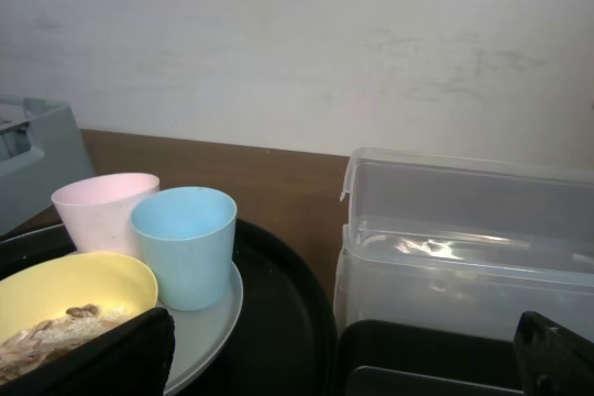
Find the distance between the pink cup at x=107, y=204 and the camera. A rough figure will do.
261mm.
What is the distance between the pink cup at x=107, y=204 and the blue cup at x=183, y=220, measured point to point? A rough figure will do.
58mm.
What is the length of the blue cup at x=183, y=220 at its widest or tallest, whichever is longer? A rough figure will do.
100mm.
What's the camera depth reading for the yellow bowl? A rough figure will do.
269mm.
